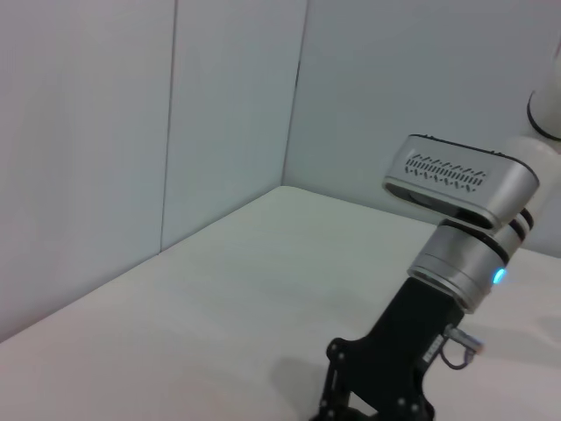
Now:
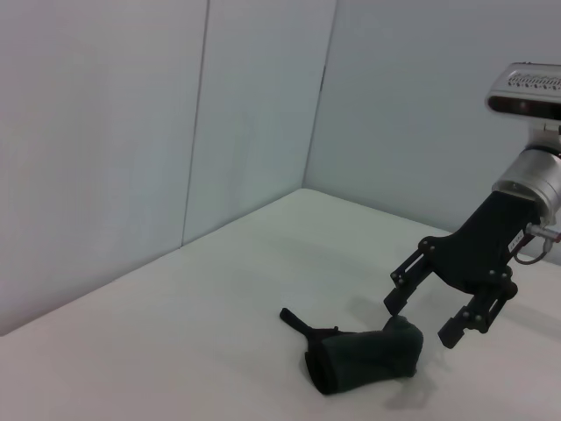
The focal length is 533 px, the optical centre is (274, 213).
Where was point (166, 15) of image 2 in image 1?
[132, 16]
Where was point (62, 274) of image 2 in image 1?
[34, 289]
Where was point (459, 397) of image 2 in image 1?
[445, 395]
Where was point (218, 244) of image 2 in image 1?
[197, 247]
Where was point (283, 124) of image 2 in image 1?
[259, 121]
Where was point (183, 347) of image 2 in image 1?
[164, 359]
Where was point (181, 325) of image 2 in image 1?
[160, 335]
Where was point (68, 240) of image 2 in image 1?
[39, 253]
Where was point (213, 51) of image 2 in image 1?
[183, 50]
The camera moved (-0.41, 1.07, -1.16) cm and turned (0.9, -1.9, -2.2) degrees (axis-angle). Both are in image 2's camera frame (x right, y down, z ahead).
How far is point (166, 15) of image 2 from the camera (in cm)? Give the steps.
Match in image 1: (132, 16)
Lens distortion: small
Corrected for the turn = (132, 16) rotated by (-0.9, 1.9, 2.2) degrees = (159, 22)
Shift in x = 159 - 166 = -7 px, too small to triangulate
Estimated depth ≈ 53.6 cm
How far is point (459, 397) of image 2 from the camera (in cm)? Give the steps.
Match in image 1: (445, 395)
Lens distortion: small
Corrected for the turn = (445, 395) rotated by (-0.9, 1.9, 2.2) degrees = (458, 413)
Shift in y = 413 - 397 = 16 px
Pixels from centre = 413 - 213 = 200 px
Depth = (focal length × move down - pixels from centre × move ahead) / shift = (533 × 1.07 - 200 × (-1.16)) / 16 = (570.31 - (-232)) / 16 = 802.31 / 16 = 50.1 cm
